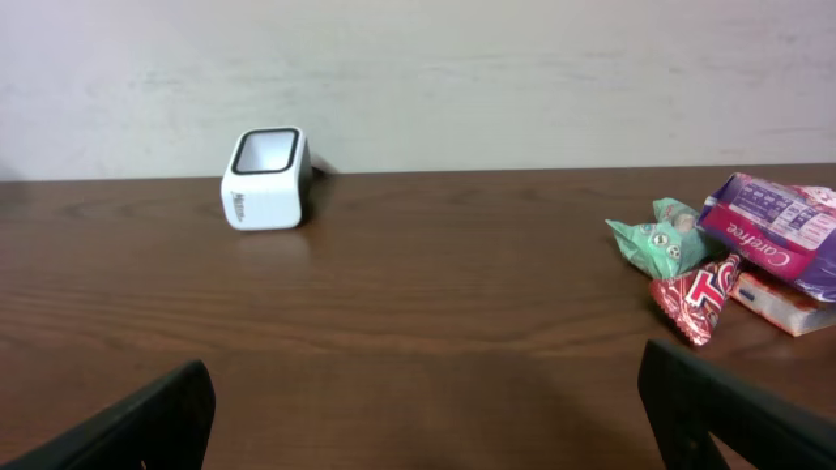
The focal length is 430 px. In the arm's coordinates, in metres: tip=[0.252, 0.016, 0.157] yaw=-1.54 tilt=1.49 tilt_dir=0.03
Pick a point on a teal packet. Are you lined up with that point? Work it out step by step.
Teal packet: pixel (666, 248)
Where the gripper would land if it went straight down: below the picture
Error right in the picture ≈ 0.212 m
Error up in the picture ≈ 0.249 m
Picture right, in the arm's axes = (cos(yaw), sin(yaw)) = (cos(-1.54), sin(-1.54)) = (0.031, -1.000)
Picture up, in the arm's axes = (-sin(yaw), cos(yaw)) = (1.000, 0.031)
Move = error right × picture right + error up × picture up = 0.212 × (0.031, -1.000) + 0.249 × (1.000, 0.031) = (0.256, -0.204) m
Goal = tip + move = (0.252, 0.016) + (0.256, -0.204) = (0.508, -0.188) m
Distance to move = √(0.256² + (-0.204)²) = 0.327 m
Lined up (within 0.02 m)? 0.327 ≥ 0.02, so no
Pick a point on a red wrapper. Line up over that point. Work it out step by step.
Red wrapper: pixel (689, 294)
Where the gripper would land if it went straight down: below the picture
Error right in the picture ≈ 0.196 m
Error up in the picture ≈ 0.185 m
Picture right, in the arm's axes = (cos(yaw), sin(yaw)) = (cos(-1.54), sin(-1.54)) = (0.031, -1.000)
Picture up, in the arm's axes = (-sin(yaw), cos(yaw)) = (1.000, 0.031)
Move = error right × picture right + error up × picture up = 0.196 × (0.031, -1.000) + 0.185 × (1.000, 0.031) = (0.191, -0.190) m
Goal = tip + move = (0.252, 0.016) + (0.191, -0.190) = (0.443, -0.174) m
Distance to move = √(0.191² + (-0.190)²) = 0.269 m
Lined up before moving (within 0.02 m)? 0.269 ≥ 0.02, so no
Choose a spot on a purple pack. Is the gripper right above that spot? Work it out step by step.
Purple pack: pixel (771, 219)
Where the gripper would land if it went straight down: below the picture
Error right in the picture ≈ 0.258 m
Error up in the picture ≈ 0.211 m
Picture right, in the arm's axes = (cos(yaw), sin(yaw)) = (cos(-1.54), sin(-1.54)) = (0.031, -1.000)
Picture up, in the arm's axes = (-sin(yaw), cos(yaw)) = (1.000, 0.031)
Move = error right × picture right + error up × picture up = 0.258 × (0.031, -1.000) + 0.211 × (1.000, 0.031) = (0.219, -0.251) m
Goal = tip + move = (0.252, 0.016) + (0.219, -0.251) = (0.471, -0.235) m
Distance to move = √(0.219² + (-0.251)²) = 0.333 m
Lined up (within 0.02 m)? 0.333 ≥ 0.02, so no
